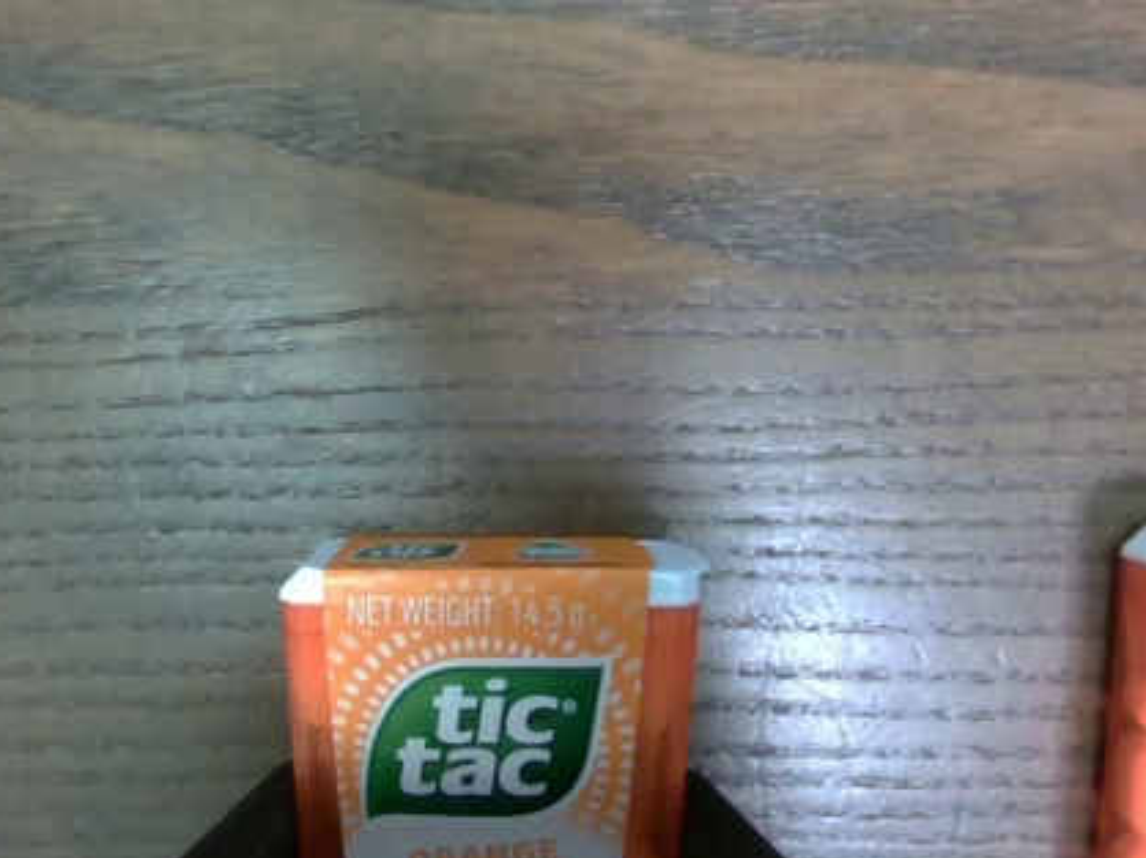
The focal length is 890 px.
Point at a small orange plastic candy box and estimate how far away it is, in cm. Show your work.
Pixel: (494, 653)
Endpoints: (297, 762), (686, 762)
Size in the image = 686 − 297 = 389 px
Physical size ≈ 3.6 cm
Distance from the camera = focal length × physical size / size in the image = 890 × 3.6 / 389 = 8.2 cm
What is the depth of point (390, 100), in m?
0.088
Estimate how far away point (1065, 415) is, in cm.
9.0
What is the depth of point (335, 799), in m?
0.083
